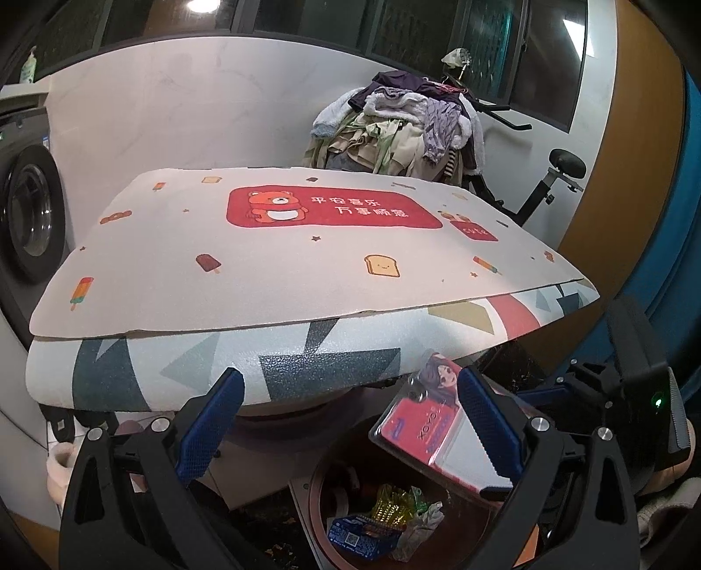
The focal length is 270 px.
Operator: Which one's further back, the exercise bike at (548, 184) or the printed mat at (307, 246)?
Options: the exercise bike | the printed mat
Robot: the exercise bike
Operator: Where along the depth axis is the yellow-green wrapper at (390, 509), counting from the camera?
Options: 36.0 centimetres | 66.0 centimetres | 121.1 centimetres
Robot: 36.0 centimetres
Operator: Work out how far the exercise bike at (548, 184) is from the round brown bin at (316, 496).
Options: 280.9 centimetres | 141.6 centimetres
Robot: 141.6 centimetres
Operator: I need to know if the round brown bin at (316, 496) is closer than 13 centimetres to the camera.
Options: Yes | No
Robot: No
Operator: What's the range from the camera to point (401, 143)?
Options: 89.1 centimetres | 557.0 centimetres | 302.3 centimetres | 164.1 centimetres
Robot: 89.1 centimetres
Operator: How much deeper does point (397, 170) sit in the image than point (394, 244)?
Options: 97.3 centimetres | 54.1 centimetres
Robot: 54.1 centimetres
